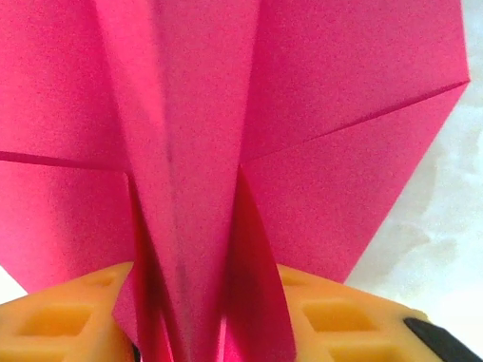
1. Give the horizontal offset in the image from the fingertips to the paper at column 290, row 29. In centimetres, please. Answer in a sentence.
Relative to the jaws, the side-to-side position of the paper at column 290, row 29 is 2.0 cm to the right.
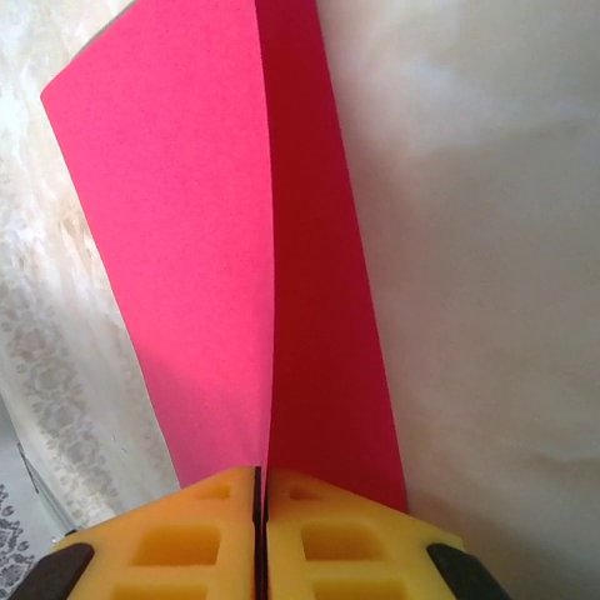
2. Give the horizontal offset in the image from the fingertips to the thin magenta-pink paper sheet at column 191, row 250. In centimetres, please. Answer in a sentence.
Relative to the jaws, the side-to-side position of the thin magenta-pink paper sheet at column 191, row 250 is 1.5 cm to the left.
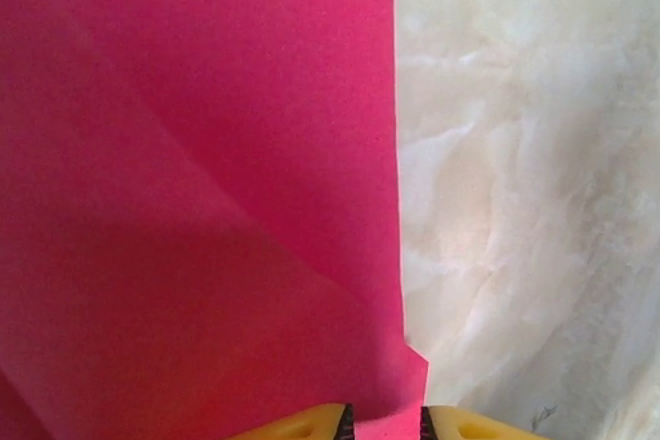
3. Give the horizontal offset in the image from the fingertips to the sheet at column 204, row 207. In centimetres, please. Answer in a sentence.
Relative to the jaws, the side-to-side position of the sheet at column 204, row 207 is 2.3 cm to the left.
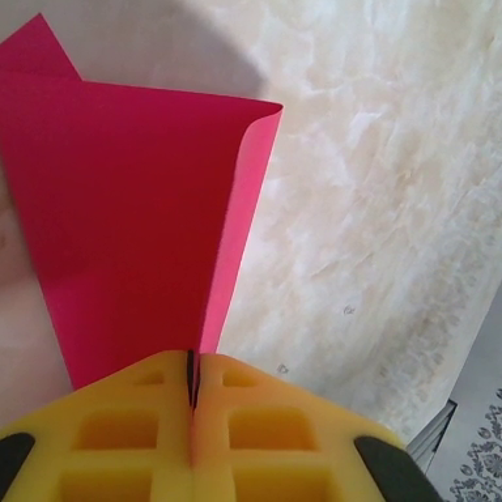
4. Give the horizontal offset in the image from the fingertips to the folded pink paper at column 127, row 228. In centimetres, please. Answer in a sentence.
Relative to the jaws, the side-to-side position of the folded pink paper at column 127, row 228 is 1.4 cm to the left.
